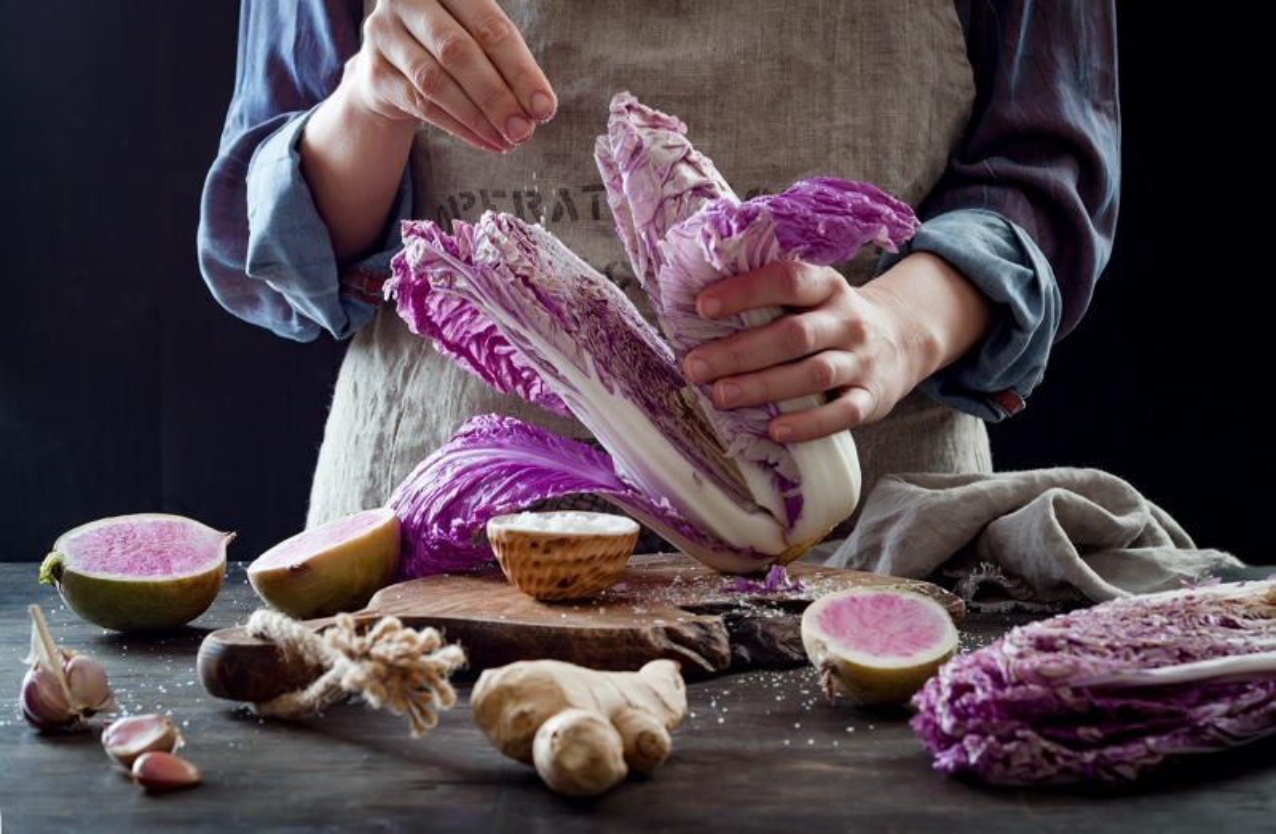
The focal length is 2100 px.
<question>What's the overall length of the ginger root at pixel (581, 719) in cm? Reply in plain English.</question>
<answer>Around 9.3 cm, longest side.</answer>
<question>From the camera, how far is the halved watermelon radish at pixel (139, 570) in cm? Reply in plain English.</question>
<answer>It's 118.6 cm away.</answer>
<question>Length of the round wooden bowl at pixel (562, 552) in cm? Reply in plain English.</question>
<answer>It's 7.4 cm long.</answer>
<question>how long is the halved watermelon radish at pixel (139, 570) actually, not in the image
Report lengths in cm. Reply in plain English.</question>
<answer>Probably 10.5 cm.</answer>
